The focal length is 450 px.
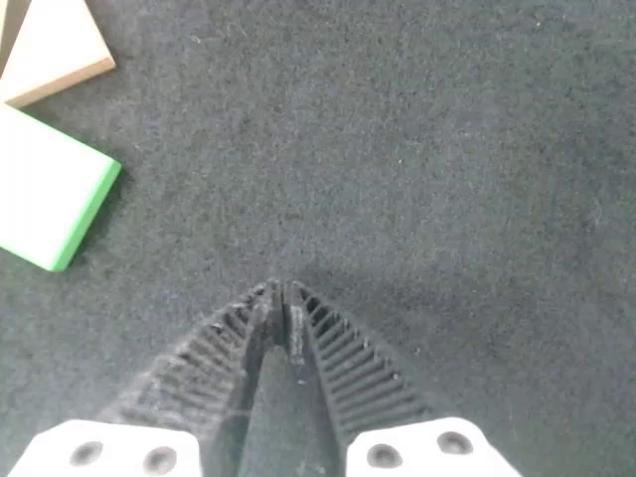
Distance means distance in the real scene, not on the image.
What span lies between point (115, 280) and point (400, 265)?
89 mm

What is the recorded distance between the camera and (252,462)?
13.6 cm

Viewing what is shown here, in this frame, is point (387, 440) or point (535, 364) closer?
point (387, 440)

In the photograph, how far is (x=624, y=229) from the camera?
0.502 ft

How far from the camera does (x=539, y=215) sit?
152 millimetres

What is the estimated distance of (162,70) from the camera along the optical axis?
0.480 feet

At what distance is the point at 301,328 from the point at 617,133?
0.128m

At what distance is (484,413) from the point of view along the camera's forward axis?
0.141 meters

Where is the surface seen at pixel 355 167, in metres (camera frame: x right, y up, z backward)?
(0.014, 0.021, -0.149)

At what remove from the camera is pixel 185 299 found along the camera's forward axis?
136 mm

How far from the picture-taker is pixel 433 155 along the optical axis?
0.494ft

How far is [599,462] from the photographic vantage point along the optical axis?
14.8 cm

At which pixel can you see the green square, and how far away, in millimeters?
(45, 189), 128 millimeters

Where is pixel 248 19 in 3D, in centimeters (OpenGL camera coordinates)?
(-2.1, 7.0, -14.9)

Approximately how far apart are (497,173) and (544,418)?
0.082 m

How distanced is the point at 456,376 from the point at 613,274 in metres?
0.065

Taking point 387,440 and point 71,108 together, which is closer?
point 387,440
